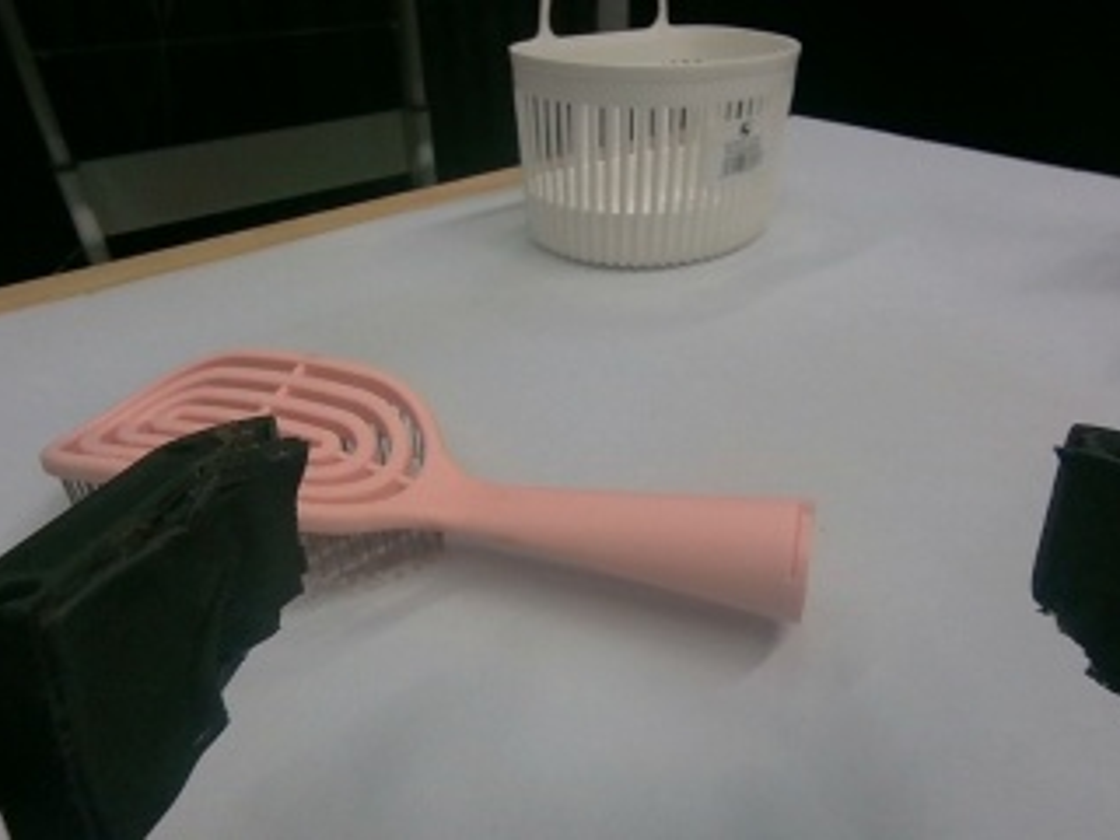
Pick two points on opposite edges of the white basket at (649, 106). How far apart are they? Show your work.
Real size: about 13.8 cm
Edge pixels: (519, 133), (782, 133)
Apparent size = 782 - 519 = 263 px
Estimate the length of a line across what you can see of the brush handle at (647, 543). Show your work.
Real size: about 9.3 cm
Edge pixels: (452, 520), (806, 562)
Apparent size = sqrt((806 - 452)^2 + (562 - 520)^2) = 356 px
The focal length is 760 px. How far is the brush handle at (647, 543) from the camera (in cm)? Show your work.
Depth = focal length * real size / apparent size = 760 * 9.3 / 356 = 19.9 cm
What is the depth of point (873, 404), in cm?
29.6
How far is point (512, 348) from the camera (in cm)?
33.5
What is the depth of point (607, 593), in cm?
21.4
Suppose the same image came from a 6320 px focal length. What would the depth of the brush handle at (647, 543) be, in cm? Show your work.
Depth = focal length * real size / apparent size = 6320 * 9.3 / 356 = 165.1 cm
